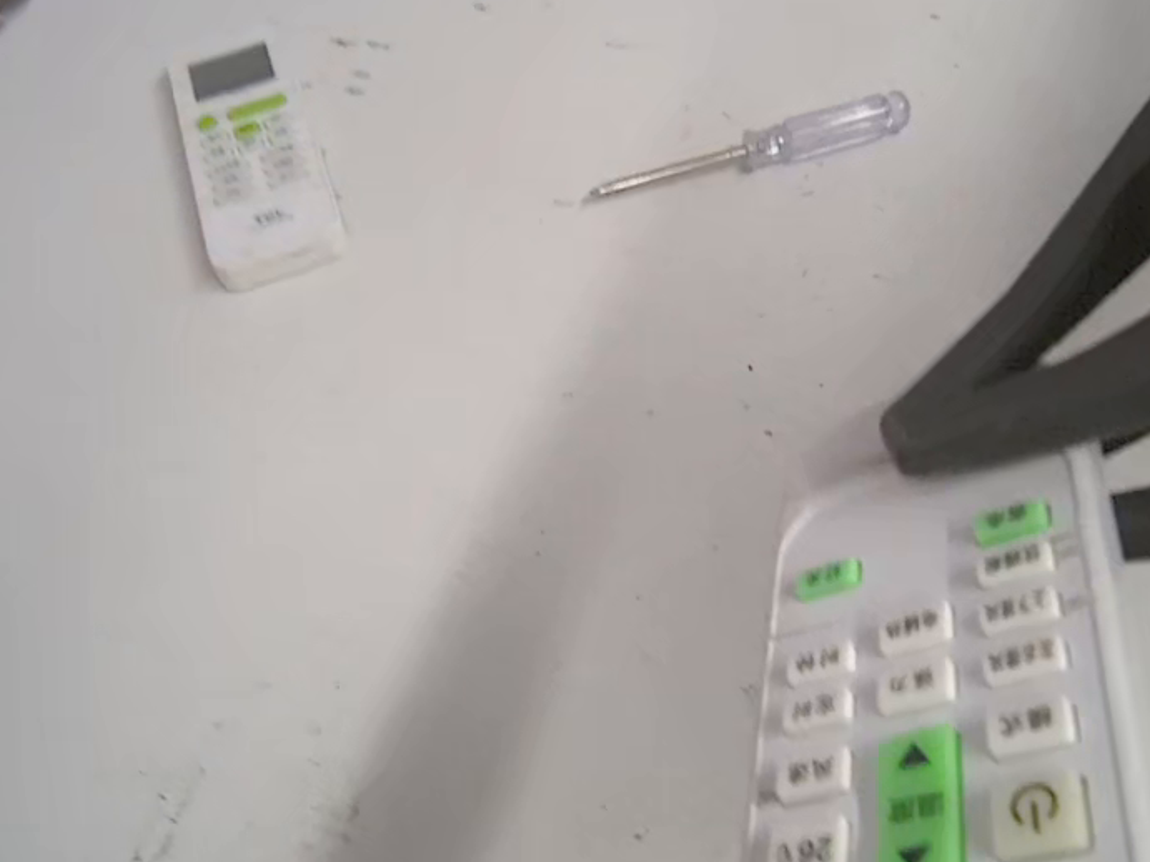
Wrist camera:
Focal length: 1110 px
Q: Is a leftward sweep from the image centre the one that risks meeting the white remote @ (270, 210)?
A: yes
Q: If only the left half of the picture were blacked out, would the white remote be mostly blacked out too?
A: yes
